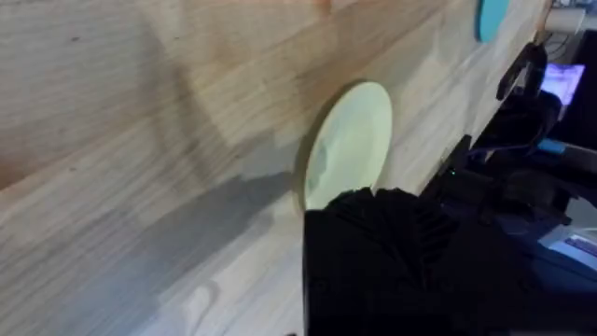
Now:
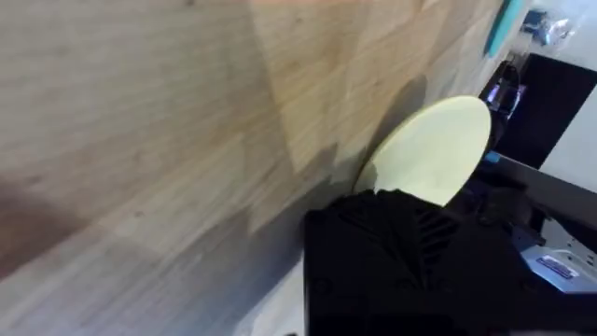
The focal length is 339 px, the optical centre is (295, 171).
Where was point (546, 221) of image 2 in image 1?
[572, 200]
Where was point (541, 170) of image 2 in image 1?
out of view
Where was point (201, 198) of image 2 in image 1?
[125, 163]
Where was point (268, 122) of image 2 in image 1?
[173, 110]
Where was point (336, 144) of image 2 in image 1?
[265, 128]
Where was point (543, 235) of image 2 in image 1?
[568, 215]
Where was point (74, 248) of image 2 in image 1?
[28, 186]
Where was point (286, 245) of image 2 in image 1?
[237, 213]
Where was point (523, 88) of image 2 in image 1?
[581, 68]
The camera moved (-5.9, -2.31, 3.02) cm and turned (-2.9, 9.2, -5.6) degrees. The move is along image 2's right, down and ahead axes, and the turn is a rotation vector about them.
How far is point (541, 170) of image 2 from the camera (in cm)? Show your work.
Same point in image 1: out of view, so can't triangulate
Depth by eye ≈ 217.7 cm
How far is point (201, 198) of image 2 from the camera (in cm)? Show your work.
Same point in image 1: (125, 163)
Lens distortion: small
With the camera's turn undone = (125, 163) rotated by (2.9, -9.2, 5.6) degrees = (52, 123)
Parallax in x = 52 − 201 = -149 px
Pixels from centre = 52 − 295 = -243 px
Depth = (focal length × move right − pixels from centre × move ahead) / parallax = (339 × (-5.9) − (-243) × 3.02) / (-149) = (-2000.1 − (-733.86)) / (-149) = -1266.24 / (-149) = 8.5 cm
